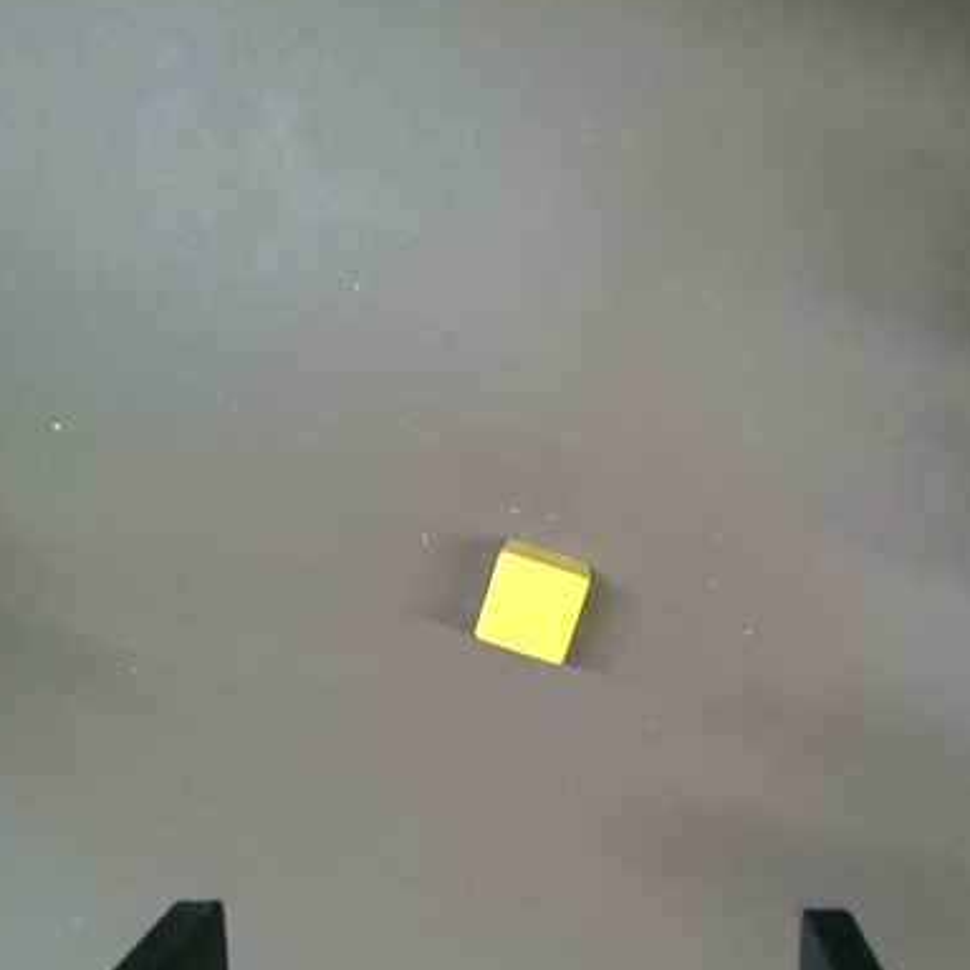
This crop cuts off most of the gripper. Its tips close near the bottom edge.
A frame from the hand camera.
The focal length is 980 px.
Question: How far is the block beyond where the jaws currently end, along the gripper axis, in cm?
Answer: roughly 35.3 centimetres

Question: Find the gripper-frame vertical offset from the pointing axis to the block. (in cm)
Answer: up: 0.6 centimetres

